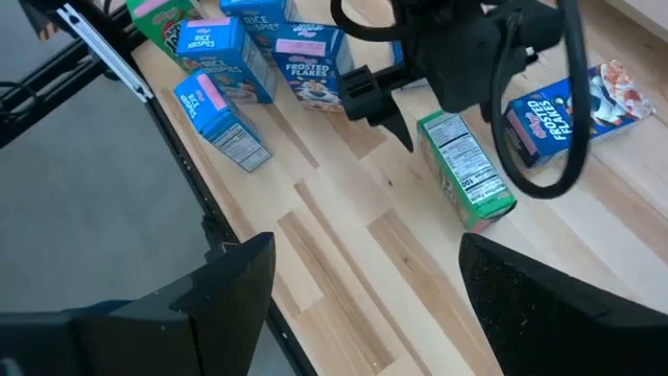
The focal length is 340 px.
### Along the viewing direction, how far away is pixel (338, 212)?
about 16.4 inches

### Along the viewing direction, how far away is pixel (629, 121)?
about 13.3 inches

### Along the viewing direction, how far away is pixel (347, 112)?
about 10.8 inches

### Along the viewing direction, how far away is pixel (263, 282)?
about 3.6 inches

